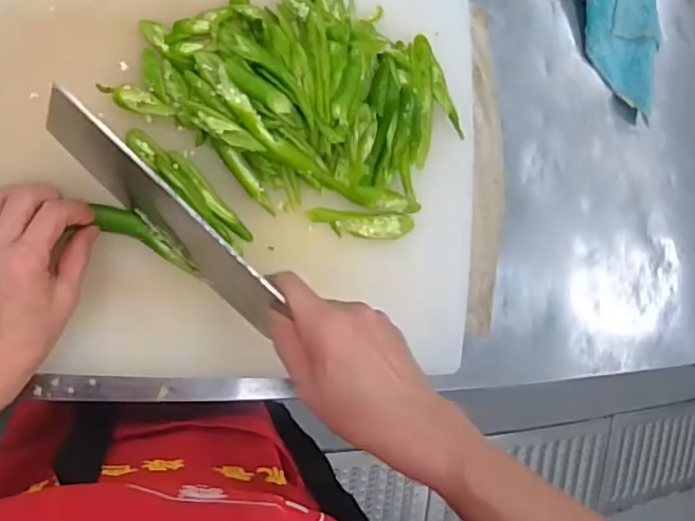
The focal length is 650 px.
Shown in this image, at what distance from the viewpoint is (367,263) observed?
484mm

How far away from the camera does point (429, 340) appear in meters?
0.51

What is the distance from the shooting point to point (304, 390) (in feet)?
1.16

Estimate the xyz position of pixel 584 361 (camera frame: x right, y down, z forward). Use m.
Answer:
(0.239, 0.098, 0.612)

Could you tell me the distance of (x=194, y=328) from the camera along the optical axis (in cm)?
44.0

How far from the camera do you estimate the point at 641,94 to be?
608 millimetres

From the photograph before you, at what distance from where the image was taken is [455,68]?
0.52 metres

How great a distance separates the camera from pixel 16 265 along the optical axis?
0.33 m

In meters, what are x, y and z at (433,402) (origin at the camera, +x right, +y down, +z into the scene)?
(0.048, 0.075, 0.343)

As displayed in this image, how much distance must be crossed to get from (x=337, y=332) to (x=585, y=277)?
35.0cm

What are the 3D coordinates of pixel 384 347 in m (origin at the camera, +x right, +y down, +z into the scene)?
(0.021, 0.047, 0.355)

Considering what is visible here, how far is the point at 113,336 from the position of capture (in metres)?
0.42

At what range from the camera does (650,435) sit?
1.82 meters
